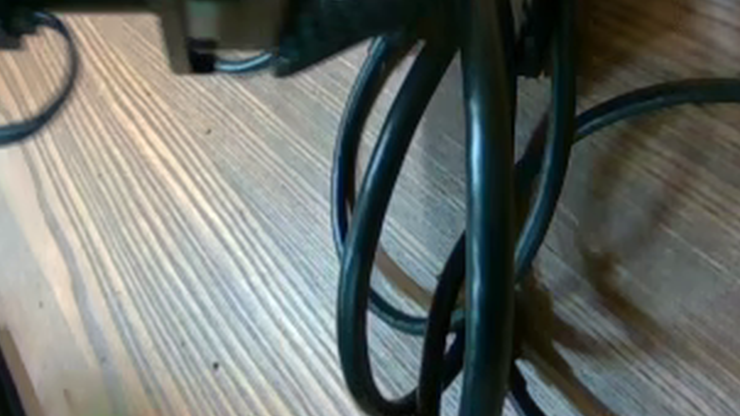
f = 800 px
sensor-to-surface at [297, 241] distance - 0.297 m
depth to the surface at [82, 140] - 0.437 m
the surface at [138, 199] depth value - 0.385 m
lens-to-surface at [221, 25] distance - 0.160 m
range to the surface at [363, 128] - 0.269 m
